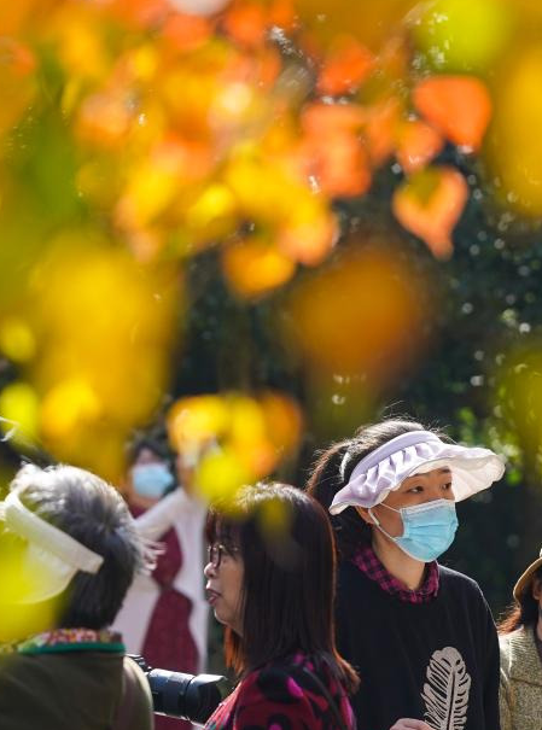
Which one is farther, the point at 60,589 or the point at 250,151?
the point at 250,151

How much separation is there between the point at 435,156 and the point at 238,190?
1440 cm

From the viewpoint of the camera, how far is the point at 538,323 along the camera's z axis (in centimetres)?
2359

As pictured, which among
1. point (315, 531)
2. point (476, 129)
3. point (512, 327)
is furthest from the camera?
point (512, 327)

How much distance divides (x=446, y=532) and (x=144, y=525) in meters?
7.88

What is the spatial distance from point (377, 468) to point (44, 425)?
2.86ft

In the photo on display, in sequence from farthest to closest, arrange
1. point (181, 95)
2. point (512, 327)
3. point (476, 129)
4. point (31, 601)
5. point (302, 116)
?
point (512, 327), point (476, 129), point (302, 116), point (181, 95), point (31, 601)

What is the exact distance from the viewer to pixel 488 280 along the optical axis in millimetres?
23352

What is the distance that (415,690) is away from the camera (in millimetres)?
8113

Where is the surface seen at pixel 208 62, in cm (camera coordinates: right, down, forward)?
(-15, -71, 837)

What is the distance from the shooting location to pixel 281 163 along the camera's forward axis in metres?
9.35

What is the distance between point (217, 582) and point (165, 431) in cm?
1588

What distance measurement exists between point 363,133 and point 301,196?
6.75m

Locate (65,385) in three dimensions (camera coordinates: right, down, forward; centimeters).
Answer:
(-43, 4, 750)

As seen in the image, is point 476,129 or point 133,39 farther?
point 476,129

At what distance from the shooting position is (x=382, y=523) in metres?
8.29

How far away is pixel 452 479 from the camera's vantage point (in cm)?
857

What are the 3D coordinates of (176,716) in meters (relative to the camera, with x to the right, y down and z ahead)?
(-0.19, 0.72, 7.36)

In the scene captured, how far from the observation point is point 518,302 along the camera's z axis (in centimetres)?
2387

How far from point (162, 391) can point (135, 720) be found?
15122 millimetres

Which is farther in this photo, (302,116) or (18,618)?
(302,116)

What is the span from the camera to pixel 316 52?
10632 mm

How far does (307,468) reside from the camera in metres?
22.3
